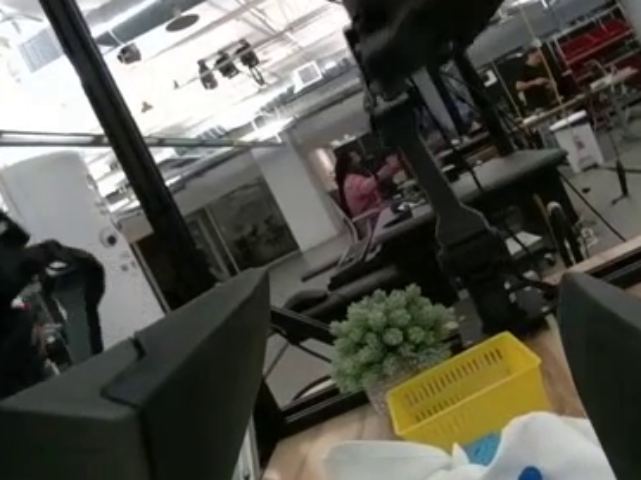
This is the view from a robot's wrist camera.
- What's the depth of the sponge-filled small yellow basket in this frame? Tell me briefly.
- The sponge-filled small yellow basket sits 51.9 centimetres from the camera.
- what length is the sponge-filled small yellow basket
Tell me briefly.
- The length of the sponge-filled small yellow basket is about 15.2 centimetres.
